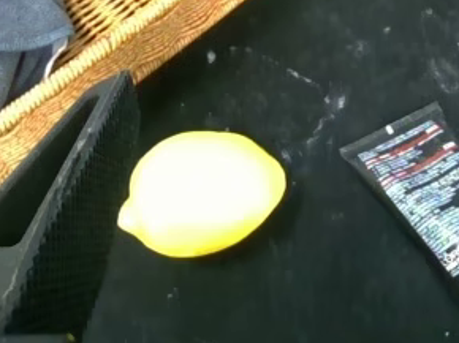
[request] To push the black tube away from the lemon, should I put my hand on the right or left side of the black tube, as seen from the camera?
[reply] left
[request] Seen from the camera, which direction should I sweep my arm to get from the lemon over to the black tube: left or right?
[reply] right
